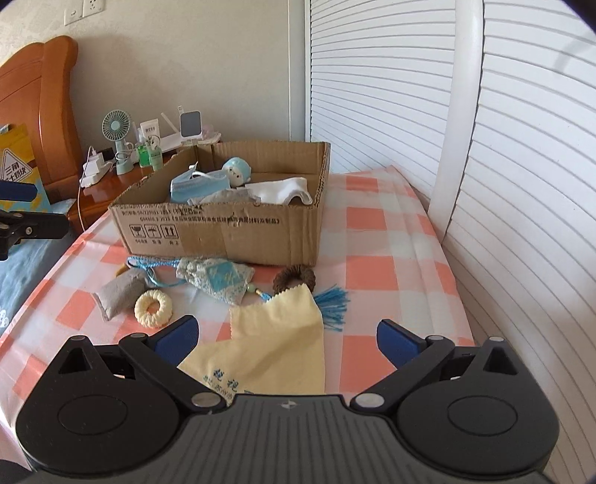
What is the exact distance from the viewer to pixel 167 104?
2.720 ft

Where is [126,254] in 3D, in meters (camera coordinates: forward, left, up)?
(0.331, 0.222, 0.000)

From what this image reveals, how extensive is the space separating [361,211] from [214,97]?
79.5 centimetres

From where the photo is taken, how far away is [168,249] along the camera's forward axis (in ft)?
1.00

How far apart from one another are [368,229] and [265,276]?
6.00 inches

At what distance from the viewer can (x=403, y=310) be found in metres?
0.24

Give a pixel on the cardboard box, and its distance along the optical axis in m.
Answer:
(224, 230), 0.276 m

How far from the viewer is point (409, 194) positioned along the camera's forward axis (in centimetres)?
43.6

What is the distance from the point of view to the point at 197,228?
0.915 ft

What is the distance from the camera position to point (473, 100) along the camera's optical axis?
0.25 meters

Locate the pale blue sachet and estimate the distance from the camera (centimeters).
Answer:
(218, 277), 26.7 centimeters

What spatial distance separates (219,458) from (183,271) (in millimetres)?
246

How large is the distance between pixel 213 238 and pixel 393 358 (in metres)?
0.22

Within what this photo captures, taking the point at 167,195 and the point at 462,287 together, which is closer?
the point at 462,287

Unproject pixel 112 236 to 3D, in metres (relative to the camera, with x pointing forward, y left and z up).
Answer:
(0.364, 0.273, 0.027)

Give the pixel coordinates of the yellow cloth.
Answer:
[274,335]

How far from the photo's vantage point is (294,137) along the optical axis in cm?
102.9

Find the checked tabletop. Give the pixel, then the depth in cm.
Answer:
(376, 238), 33.6 cm

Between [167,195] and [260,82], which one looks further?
[260,82]

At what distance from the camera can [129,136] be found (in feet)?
2.58

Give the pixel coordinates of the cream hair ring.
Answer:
(154, 305)

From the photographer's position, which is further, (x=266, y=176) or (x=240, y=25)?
(x=240, y=25)

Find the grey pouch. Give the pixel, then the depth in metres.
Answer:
[121, 292], 0.251 metres
